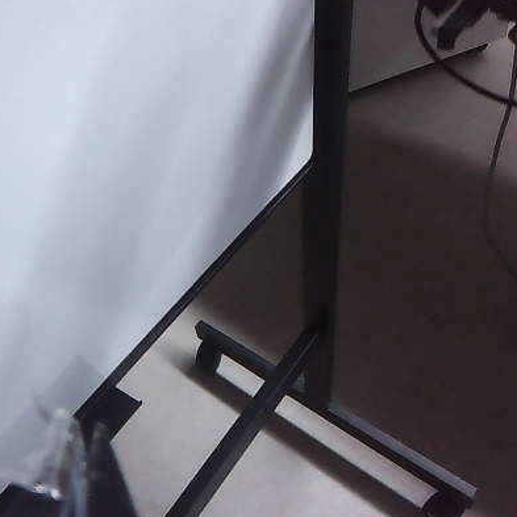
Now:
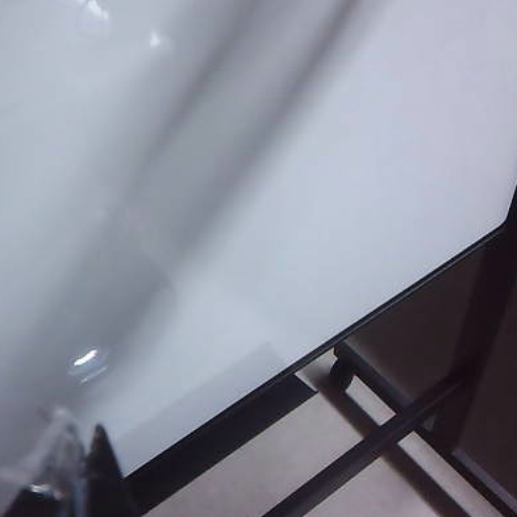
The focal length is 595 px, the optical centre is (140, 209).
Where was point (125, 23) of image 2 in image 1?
out of view
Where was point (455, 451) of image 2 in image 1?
[331, 407]
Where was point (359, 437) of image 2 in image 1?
[236, 414]
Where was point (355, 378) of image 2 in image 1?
[223, 356]
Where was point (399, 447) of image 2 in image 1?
[277, 415]
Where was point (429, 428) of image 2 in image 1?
[301, 389]
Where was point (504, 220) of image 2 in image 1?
[312, 154]
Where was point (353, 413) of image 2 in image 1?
[226, 392]
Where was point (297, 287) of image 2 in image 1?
[79, 281]
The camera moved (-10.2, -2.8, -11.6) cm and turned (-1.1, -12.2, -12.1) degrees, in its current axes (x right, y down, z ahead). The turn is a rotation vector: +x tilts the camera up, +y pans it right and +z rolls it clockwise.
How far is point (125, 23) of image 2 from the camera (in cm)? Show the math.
In image 1: out of view, so can't triangulate
Estimated depth: about 29.5 cm
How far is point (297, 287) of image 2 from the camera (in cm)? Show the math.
In image 1: (79, 281)
Lens distortion: small
With the camera's turn undone = (79, 281) rotated by (1.1, 12.2, 12.1) degrees = (193, 268)
Disparity in x = 193 - 297 = -104 px
Pixels from centre = 193 - 140 = 53 px
Depth = (focal length * move right - pixels from centre * move ahead) / disparity = (595 * (-10.2) - 53 * (-11.6)) / (-104) = (-6069 - (-614.8)) / (-104) = -5454.2 / (-104) = 52.4 cm
